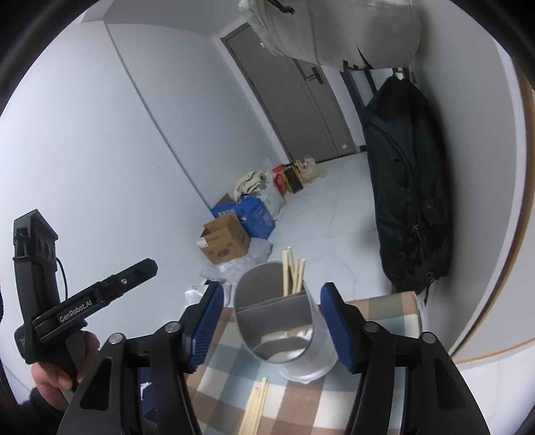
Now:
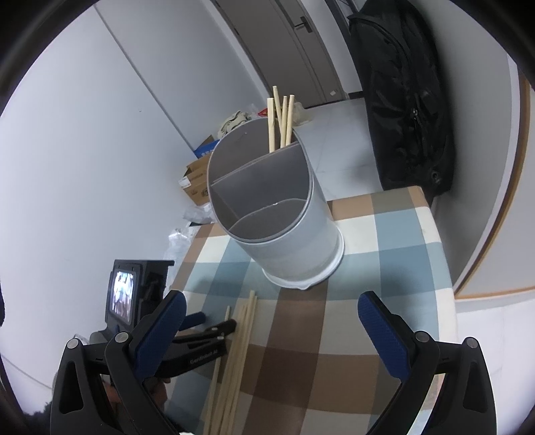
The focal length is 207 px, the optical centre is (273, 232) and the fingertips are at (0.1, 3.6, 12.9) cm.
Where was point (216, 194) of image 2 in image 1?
[241, 318]
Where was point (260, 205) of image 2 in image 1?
[276, 328]
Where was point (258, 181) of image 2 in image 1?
[274, 314]
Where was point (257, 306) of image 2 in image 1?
[269, 388]
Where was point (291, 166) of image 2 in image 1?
[299, 308]
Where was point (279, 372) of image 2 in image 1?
out of view
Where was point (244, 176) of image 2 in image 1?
[263, 310]
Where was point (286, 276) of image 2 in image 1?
[293, 374]
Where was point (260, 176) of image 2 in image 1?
[276, 311]
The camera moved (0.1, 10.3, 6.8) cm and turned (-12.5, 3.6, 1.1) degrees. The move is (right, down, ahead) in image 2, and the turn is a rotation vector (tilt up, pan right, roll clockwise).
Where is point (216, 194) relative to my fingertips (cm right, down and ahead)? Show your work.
Match in image 1: (241, 318)
Lens distortion: too large to triangulate
Estimated depth ≈ 21.4 cm
Right of the camera ≈ -6.2 cm
Down from the camera ≈ -4.1 cm
Offset = (right, down, depth) - fingertips = (-6.2, -4.1, 21.4) - (0.1, 3.6, 12.9) = (-6.3, -7.7, 8.5) cm
Between the fingers? no
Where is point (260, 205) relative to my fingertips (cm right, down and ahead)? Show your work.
Match in image 1: (276, 328)
Lens distortion: too large to triangulate
Estimated depth ≈ 22.4 cm
Right of the camera = (x - centre x) × depth / focal length = (260 - 273) × 22.4 / 207 = -1.4 cm
Down from the camera = (y - centre y) × depth / focal length = (205 - 232) × 22.4 / 207 = -2.9 cm
Offset = (right, down, depth) - fingertips = (-1.4, -2.9, 22.4) - (0.1, 3.6, 12.9) = (-1.5, -6.5, 9.5) cm
Between the fingers? no
